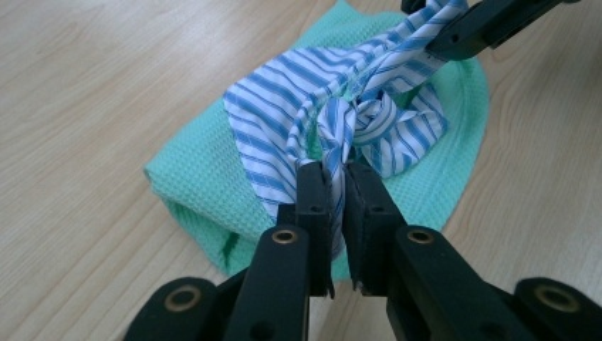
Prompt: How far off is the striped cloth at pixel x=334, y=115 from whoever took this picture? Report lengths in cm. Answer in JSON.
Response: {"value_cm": 10.9}

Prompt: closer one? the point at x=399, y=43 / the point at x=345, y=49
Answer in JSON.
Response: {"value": "point at x=399, y=43"}

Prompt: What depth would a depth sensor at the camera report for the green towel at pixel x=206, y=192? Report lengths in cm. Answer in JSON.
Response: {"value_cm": 12.8}

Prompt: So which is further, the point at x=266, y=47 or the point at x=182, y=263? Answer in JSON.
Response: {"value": "point at x=266, y=47"}

